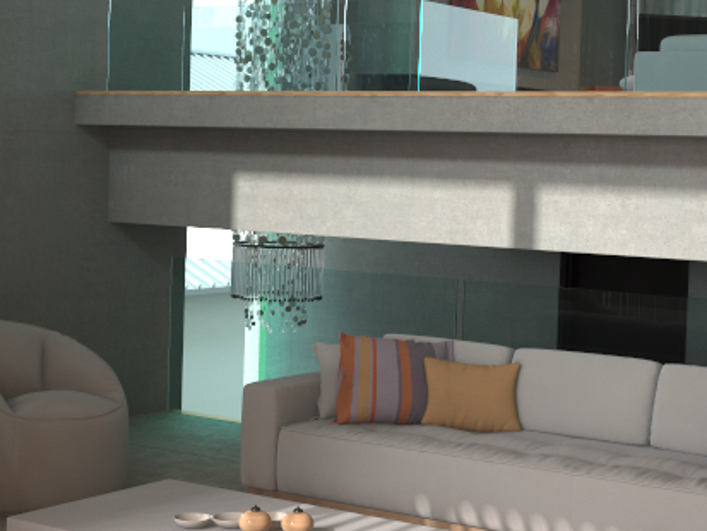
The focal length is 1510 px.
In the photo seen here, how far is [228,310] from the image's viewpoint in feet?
30.5

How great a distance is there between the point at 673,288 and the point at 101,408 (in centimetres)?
368

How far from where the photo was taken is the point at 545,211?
745cm

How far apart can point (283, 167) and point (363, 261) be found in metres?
1.88

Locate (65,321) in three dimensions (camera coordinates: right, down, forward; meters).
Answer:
(-1.67, 0.32, 8.91)

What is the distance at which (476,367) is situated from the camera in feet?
23.2

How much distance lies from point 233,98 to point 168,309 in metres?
1.95

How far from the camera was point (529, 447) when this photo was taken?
659cm

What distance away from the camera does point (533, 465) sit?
6.20m

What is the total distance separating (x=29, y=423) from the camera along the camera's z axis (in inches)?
266

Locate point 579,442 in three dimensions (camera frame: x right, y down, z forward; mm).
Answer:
(1012, 791, 6774)

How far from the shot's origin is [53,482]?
6.79 m

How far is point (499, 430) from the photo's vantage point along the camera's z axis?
6.99 m

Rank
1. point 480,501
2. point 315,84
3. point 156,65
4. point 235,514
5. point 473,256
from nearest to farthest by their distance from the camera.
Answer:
point 235,514 → point 480,501 → point 315,84 → point 156,65 → point 473,256

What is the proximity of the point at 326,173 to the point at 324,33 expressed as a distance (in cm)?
76

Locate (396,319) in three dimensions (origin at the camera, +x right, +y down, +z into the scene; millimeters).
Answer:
(244, 303, 8585)

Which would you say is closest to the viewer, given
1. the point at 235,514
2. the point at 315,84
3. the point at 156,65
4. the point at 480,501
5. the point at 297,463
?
the point at 235,514

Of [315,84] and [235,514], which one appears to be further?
[315,84]

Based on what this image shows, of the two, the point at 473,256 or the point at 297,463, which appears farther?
the point at 473,256

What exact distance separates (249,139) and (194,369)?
5.58ft

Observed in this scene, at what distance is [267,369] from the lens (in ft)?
30.0

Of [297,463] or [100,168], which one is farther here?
[100,168]

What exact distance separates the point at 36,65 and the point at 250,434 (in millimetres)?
2794
